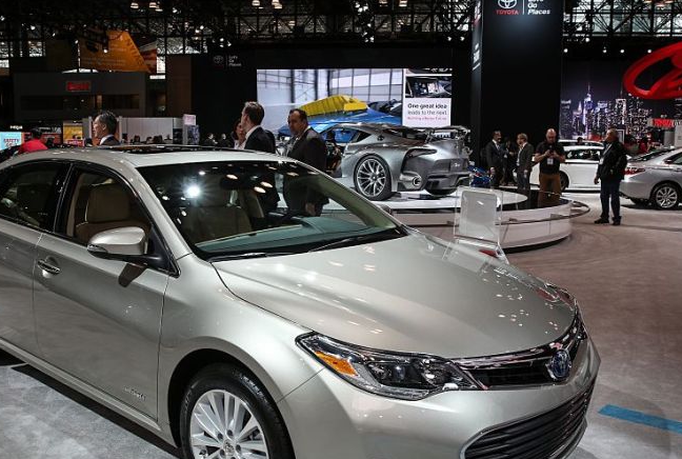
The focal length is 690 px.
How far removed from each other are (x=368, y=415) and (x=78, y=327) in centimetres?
163

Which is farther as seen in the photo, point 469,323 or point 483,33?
point 483,33

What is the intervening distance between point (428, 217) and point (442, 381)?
22.6 feet

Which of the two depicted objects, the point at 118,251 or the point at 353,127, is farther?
the point at 353,127

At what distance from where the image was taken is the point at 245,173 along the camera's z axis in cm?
357

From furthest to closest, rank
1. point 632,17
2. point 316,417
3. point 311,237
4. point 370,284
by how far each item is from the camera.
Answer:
point 632,17
point 311,237
point 370,284
point 316,417

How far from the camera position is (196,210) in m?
3.10

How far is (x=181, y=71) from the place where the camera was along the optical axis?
3313 cm

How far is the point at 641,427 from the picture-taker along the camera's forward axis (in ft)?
11.8

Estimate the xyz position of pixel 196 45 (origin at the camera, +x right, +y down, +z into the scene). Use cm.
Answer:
(-773, -979, 3713)

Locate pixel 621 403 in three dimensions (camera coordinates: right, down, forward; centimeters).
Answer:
(158, 98, 392)

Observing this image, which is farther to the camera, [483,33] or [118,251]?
[483,33]

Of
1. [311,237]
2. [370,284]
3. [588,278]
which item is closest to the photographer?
[370,284]

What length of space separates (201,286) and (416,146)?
7.58 m

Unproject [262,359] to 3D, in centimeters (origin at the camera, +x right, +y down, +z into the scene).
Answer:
(-26, 44, 231)

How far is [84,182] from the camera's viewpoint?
346cm

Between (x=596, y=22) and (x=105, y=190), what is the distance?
34296mm

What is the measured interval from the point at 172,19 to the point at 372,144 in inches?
1058

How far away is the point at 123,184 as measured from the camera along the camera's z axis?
3.19 metres

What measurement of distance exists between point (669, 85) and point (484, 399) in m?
30.5

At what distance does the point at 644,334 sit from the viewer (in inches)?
211

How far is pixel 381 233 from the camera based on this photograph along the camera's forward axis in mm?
3480

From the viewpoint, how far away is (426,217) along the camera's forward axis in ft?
29.6
